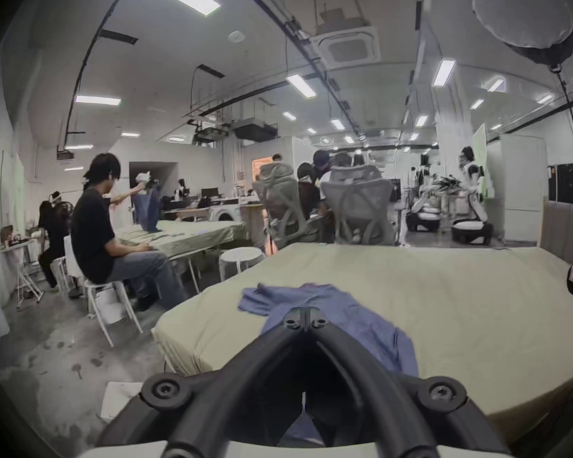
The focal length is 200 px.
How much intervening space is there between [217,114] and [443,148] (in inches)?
318.44

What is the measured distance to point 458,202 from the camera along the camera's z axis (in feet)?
9.515

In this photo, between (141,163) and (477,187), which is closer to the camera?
(477,187)

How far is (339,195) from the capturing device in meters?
1.354

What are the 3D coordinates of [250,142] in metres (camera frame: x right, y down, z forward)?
(-1.466, -3.450, 7.442)

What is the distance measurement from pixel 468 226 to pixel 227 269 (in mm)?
3247

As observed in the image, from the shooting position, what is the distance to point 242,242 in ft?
7.312

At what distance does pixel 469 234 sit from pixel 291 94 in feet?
23.352

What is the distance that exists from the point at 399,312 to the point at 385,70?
7427 mm

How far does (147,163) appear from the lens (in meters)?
5.479

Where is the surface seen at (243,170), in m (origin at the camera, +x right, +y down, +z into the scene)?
(-1.762, -2.344, 7.705)

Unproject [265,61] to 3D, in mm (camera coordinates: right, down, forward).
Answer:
(-721, -4920, 4542)

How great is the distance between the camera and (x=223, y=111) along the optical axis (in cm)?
682.5

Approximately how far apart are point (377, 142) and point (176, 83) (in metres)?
7.980

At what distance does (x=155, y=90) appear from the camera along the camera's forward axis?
4.863m

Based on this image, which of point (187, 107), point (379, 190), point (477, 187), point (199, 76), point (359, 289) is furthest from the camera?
point (187, 107)

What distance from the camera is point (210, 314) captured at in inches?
24.92

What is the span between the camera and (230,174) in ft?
25.181

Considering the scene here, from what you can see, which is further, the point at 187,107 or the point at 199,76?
the point at 187,107

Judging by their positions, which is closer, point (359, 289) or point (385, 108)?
point (359, 289)

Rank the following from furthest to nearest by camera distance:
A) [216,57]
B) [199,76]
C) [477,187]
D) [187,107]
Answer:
[187,107] → [199,76] → [216,57] → [477,187]

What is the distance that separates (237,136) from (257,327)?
24.440ft

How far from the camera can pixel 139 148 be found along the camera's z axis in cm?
520.7
